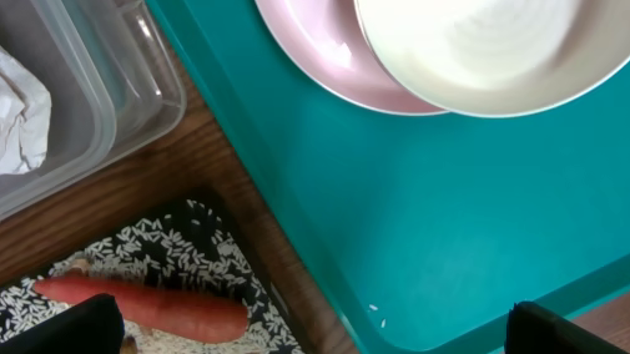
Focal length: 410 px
How far into the scene is the spot at column 457, row 15, counting from the camera? No need to be exact. Approximately 23 cm.
How far is the spot at column 361, row 218 from me, looking through this camera? No need to be exact. Approximately 26 cm.
Does the spot at column 125, row 352 appear deeper in the image than the spot at column 164, row 86? Yes.
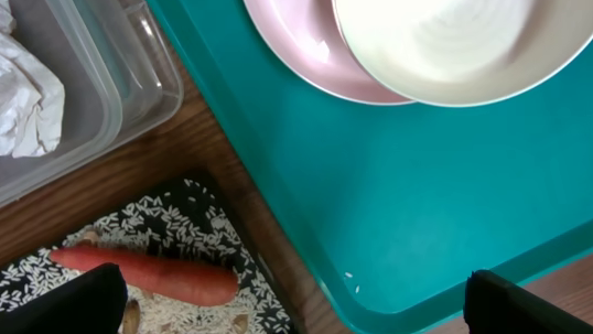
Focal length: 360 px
How far into the scene is the spot at column 73, row 119, counting from the camera? No need to be exact. Approximately 24 cm.
How far is the spot at column 295, row 251 from me, looking through this camera? No need to be exact. Approximately 28 cm.
Does the spot at column 112, row 207 appear deeper in the image than the spot at column 497, row 61? Yes.
